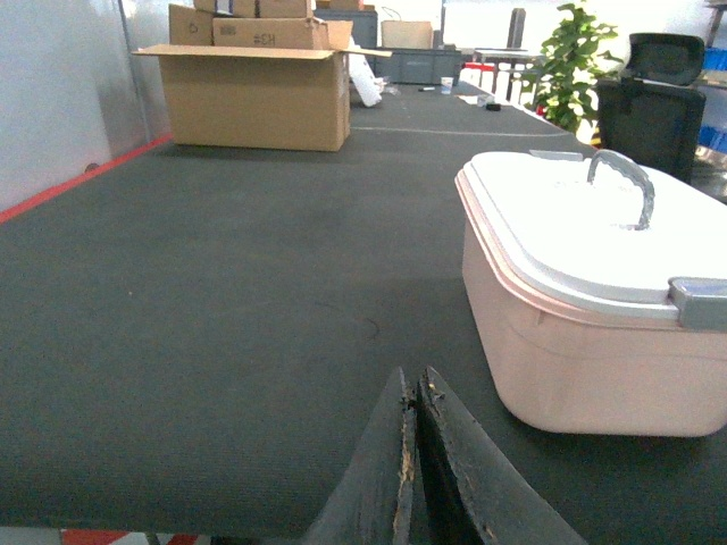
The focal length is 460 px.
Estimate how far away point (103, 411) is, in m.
0.394
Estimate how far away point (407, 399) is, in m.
0.088
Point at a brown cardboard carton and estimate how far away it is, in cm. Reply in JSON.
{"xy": [233, 33], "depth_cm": 112.4}
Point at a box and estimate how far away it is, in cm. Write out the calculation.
Location: (190, 25)
Endpoints: (169, 24), (211, 24)
Size in the image = 211 - 169 = 42 px
True size: about 10.8 cm
Depth = focal length * true size / size in the image = 460 * 10.8 / 42 = 118.3 cm
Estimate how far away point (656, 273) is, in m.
0.295
